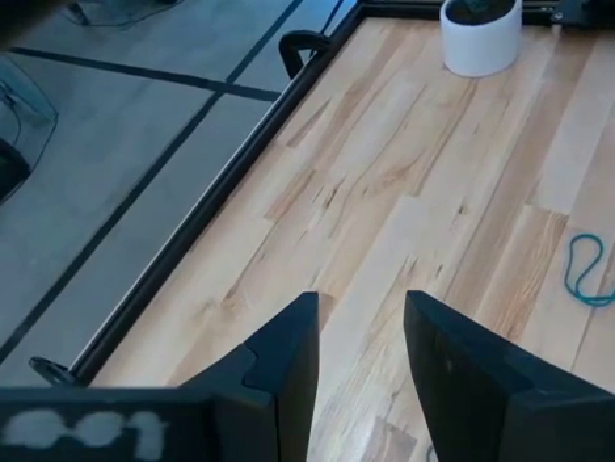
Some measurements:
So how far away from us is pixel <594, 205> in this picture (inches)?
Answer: 16.3
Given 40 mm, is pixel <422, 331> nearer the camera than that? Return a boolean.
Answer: False
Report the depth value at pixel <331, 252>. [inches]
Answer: 19.3
